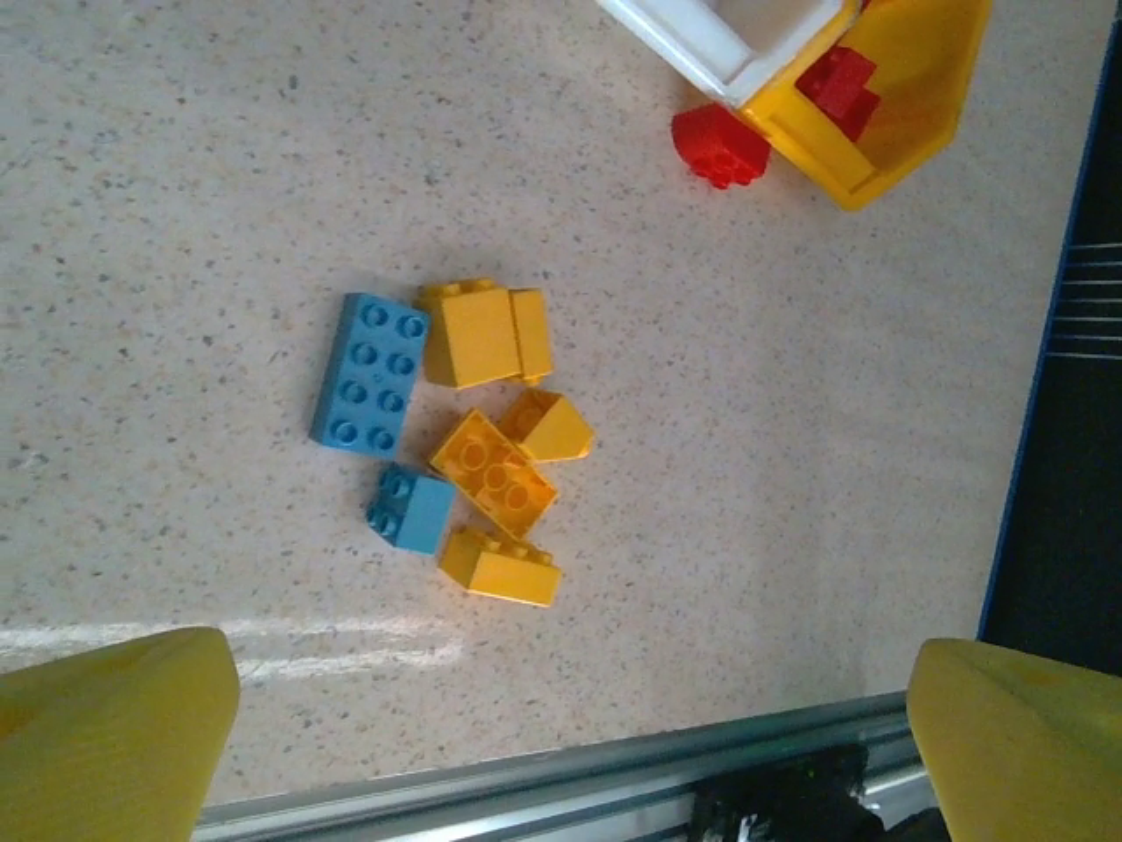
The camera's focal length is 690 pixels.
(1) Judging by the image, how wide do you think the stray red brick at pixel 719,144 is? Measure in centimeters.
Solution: 3.7 centimeters.
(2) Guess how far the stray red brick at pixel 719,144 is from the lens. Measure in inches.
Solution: 13.9 inches.
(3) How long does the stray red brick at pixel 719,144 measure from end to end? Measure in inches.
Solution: 2.2 inches.
